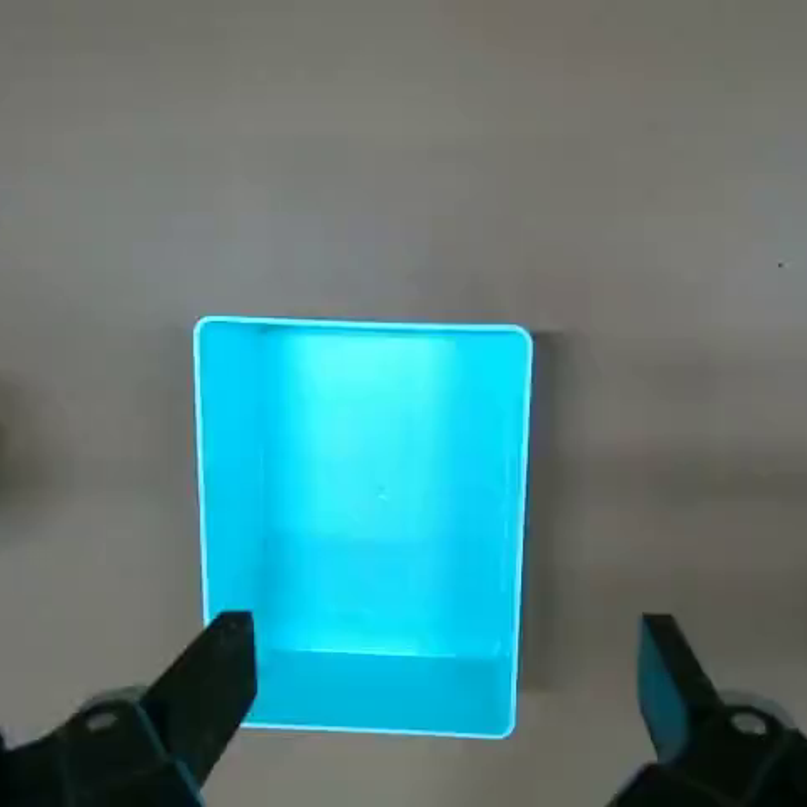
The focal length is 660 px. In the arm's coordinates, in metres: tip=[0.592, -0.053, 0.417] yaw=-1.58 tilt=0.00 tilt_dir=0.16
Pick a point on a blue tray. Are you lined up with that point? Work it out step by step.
Blue tray: pixel (365, 444)
Going straight down, the gripper lands at: (484, 411)
Gap right in the image: about -0.104 m
Gap up in the image: about -0.030 m
Image right, in the arm's axes = (cos(yaw), sin(yaw)) = (cos(-1.58), sin(-1.58)) = (-0.009, -1.000)
Image up, in the arm's axes = (-sin(yaw), cos(yaw)) = (1.000, -0.009)
Move = gap right * image right + gap up * image up = -0.104 * (-0.009, -1.000) + (-0.030) * (1.000, -0.009) = (-0.029, 0.104) m
Target = tip + move = (0.592, -0.053) + (-0.029, 0.104) = (0.563, 0.051) m
Distance to move = sqrt((-0.029)^2 + 0.104^2) = 0.108 m
Lined up (within 0.02 m)? 0.108 >= 0.02, so no
